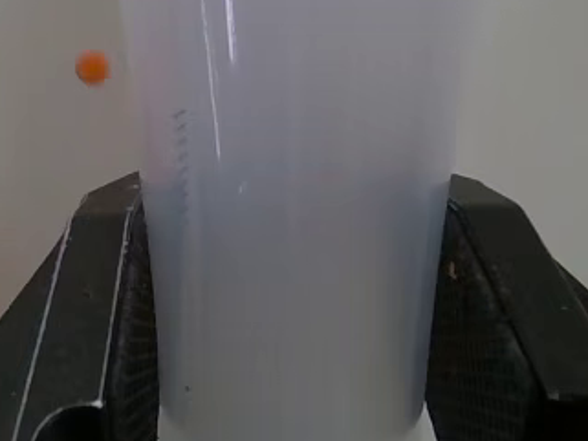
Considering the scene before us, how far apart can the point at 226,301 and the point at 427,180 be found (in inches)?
0.97

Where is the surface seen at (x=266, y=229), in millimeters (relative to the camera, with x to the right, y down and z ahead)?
(-3, 1, 74)

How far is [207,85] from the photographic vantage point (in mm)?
71

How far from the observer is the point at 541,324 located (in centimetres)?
6.7

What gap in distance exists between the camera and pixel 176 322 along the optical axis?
0.080 metres

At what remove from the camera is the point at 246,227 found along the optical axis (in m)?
0.075

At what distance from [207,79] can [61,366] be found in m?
0.030

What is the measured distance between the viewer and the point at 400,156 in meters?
0.075

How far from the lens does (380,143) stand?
0.239ft

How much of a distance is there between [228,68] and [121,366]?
0.029 metres

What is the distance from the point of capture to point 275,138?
0.232 ft

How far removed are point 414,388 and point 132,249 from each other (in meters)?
0.036

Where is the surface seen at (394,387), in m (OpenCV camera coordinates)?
(0.011, 0.018, 0.083)

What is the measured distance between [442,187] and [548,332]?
0.062 ft

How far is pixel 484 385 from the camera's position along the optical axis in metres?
0.071

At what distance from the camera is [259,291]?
0.077 metres

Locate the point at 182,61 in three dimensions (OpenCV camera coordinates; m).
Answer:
(-0.011, -0.016, 0.072)
